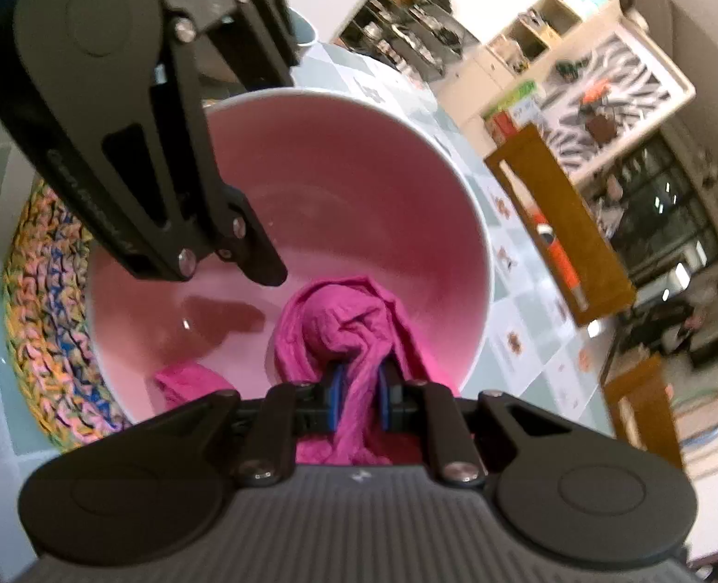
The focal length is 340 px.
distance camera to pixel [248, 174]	134 mm
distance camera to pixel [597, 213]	2754 mm
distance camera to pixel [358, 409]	114 mm
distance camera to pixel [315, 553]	36 mm
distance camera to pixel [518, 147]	601 mm
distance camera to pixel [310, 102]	110 mm
